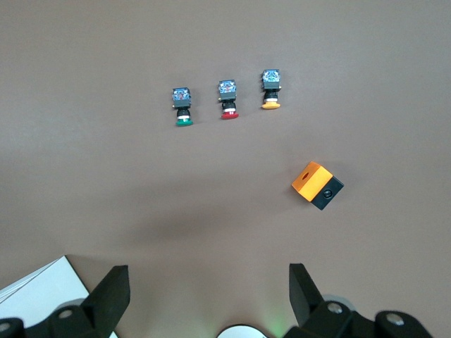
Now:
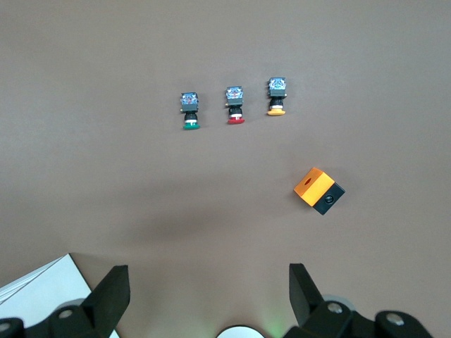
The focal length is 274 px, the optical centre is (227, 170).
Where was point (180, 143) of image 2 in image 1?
[173, 140]
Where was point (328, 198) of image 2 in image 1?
[327, 193]
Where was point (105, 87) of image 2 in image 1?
[95, 85]
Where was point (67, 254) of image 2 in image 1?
[63, 256]
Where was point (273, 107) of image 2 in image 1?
[267, 100]
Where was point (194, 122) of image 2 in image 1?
[187, 118]
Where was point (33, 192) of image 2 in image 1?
[27, 194]
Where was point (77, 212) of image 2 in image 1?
[71, 213]
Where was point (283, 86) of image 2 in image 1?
[277, 79]
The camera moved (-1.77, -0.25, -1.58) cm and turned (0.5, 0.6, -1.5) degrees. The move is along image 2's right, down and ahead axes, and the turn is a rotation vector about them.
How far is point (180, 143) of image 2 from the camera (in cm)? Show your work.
Match in image 1: (173, 140)
Lens distortion: small
Without the rotation = (173, 140) rotated by (-0.5, -0.6, 1.5) degrees = (171, 141)
Parallax in x = 171 - 180 = -9 px, too small to triangulate
Depth by eye ≈ 64.1 cm
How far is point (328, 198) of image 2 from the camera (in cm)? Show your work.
Match in image 1: (327, 193)
Lens distortion: small
Without the rotation = (327, 193) rotated by (-0.5, -0.6, 1.5) degrees = (323, 198)
Parallax in x = 323 - 328 = -5 px, too small to triangulate
Depth by eye ≈ 57.7 cm
